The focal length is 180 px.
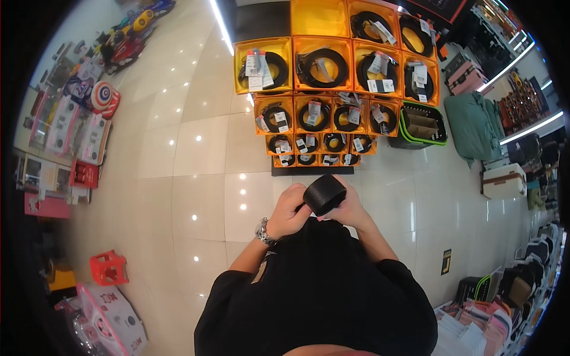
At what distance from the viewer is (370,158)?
1542mm

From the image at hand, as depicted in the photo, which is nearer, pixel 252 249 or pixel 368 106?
pixel 252 249

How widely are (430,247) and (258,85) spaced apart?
209.1cm

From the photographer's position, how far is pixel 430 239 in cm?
149.2

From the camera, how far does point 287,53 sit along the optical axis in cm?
38.0

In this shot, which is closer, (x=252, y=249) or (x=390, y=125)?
(x=252, y=249)

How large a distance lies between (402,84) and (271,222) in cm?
49.6

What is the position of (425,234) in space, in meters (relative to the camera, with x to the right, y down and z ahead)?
(1.379, 0.512, 1.479)

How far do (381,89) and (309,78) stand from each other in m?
0.194

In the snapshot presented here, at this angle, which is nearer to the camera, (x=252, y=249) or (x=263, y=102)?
(x=252, y=249)

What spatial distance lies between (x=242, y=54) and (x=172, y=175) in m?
1.721

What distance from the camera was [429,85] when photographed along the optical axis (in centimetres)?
36.8

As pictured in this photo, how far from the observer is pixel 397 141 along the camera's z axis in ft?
5.020

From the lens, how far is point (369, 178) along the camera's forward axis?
1.512 meters

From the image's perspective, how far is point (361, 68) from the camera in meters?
0.383

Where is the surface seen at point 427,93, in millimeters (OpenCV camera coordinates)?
(403, -276, 383)

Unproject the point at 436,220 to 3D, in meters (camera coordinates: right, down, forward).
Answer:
(1.594, 0.383, 1.533)

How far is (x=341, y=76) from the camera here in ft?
1.307

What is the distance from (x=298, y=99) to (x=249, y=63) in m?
0.306

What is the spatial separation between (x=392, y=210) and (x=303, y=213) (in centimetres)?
149.6

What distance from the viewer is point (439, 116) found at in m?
1.186
